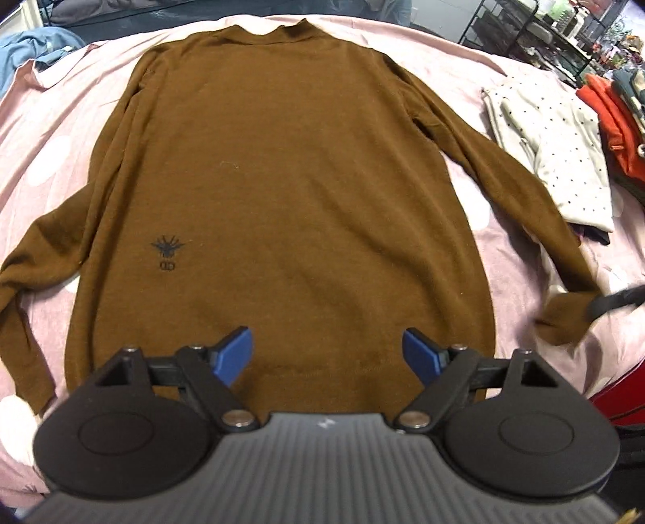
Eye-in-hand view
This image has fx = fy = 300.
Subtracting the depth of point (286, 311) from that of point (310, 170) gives 6 centimetres.
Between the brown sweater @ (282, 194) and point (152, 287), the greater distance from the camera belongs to the brown sweater @ (282, 194).
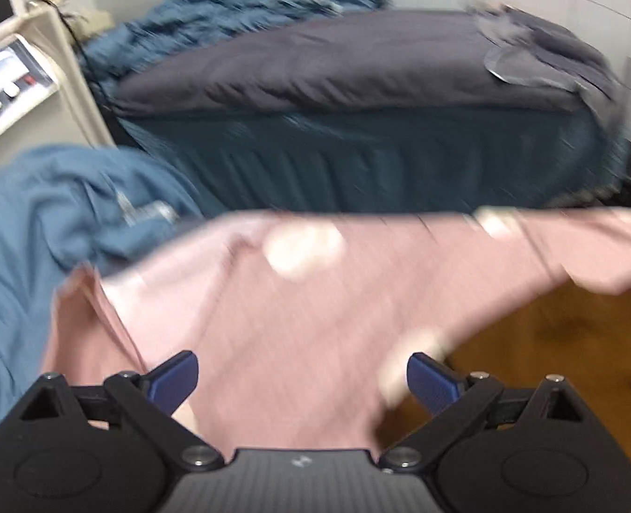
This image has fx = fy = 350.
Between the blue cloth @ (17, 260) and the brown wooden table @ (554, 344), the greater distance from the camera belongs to the blue cloth.
